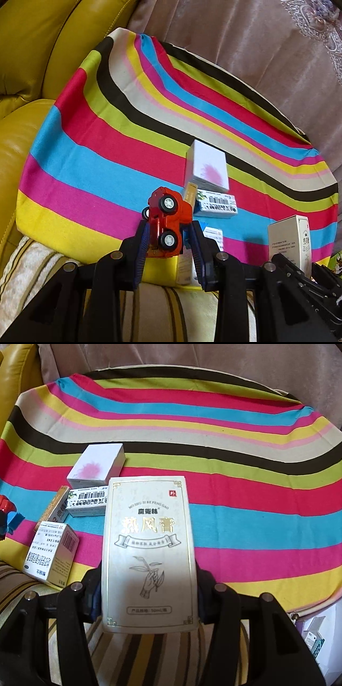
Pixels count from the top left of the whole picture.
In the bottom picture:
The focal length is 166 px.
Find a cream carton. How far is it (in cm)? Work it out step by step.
Pixel: (150, 551)
Edge pixels: (102, 556), (194, 554)
Size in the image = √((194 - 102)² + (556 - 554)²) = 92 px
Actual size ≈ 5.0 cm
Depth = focal length × actual size / size in the image = 166 × 5.0 / 92 = 9.0 cm
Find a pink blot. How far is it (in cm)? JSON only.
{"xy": [97, 465], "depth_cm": 22.8}
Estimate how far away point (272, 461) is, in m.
0.280
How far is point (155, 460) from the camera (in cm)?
28.1
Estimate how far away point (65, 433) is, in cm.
35.4
